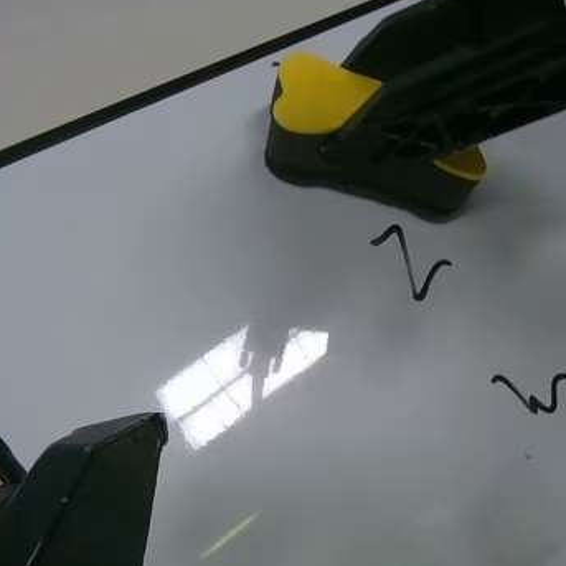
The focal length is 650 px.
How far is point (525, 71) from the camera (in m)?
0.163
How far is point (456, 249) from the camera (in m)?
0.210
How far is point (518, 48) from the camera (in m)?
0.160
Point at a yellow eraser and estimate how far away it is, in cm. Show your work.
Location: (332, 113)
Endpoints: (305, 134), (334, 64)
Size in pixels = √((334 - 305)² + (134 - 64)²) = 76 px
True size ≈ 2.3 cm
Distance = focal length · true size / size in pixels = 650 · 2.3 / 76 = 19.7 cm
